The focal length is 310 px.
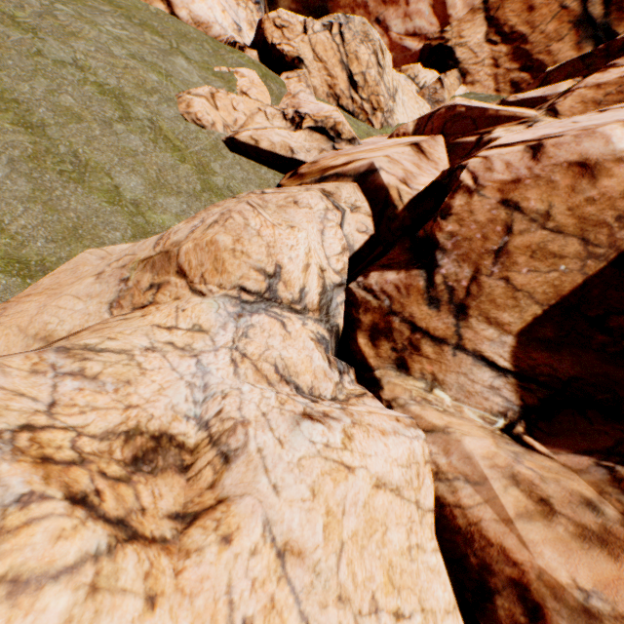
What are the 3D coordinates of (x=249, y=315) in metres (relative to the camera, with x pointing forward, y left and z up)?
(6.00, 1.21, -0.07)

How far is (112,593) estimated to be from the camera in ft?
6.89

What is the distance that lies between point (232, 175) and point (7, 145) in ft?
20.3

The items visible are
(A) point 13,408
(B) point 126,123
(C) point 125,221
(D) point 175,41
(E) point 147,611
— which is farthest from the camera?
(D) point 175,41

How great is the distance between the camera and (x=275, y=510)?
3.43m

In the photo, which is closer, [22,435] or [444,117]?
[22,435]

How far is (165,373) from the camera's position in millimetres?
4309

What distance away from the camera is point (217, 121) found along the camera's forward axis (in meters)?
12.3

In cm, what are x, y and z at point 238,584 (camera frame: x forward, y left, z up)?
(281, 66, -245)

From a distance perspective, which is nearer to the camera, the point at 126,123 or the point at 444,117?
the point at 126,123

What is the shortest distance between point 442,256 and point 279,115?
11.7 metres

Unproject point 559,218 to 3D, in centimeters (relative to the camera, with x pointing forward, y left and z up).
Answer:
(572, -453, 171)

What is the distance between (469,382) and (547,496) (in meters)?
2.04

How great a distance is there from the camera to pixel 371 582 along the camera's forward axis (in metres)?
3.43

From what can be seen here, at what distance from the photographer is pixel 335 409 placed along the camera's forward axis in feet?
16.4

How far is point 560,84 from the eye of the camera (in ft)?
38.2

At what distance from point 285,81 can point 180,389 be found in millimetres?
18421

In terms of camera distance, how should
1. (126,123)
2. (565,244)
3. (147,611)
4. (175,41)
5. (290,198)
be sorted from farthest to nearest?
(175,41) → (126,123) → (290,198) → (565,244) → (147,611)

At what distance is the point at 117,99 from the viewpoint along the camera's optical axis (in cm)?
1085

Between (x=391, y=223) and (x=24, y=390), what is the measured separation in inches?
329

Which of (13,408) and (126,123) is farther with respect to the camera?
(126,123)

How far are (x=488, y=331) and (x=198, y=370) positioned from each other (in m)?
5.30

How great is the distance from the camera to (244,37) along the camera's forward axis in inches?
826
